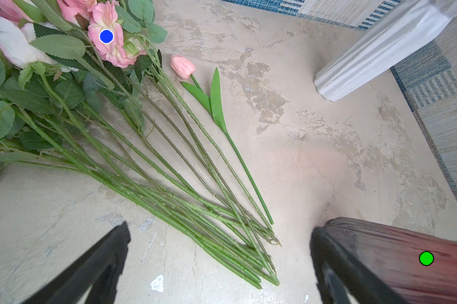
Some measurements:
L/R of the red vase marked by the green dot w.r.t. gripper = right
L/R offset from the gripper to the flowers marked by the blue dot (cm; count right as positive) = -14.4
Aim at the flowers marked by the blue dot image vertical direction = up
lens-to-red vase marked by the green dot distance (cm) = 23.1
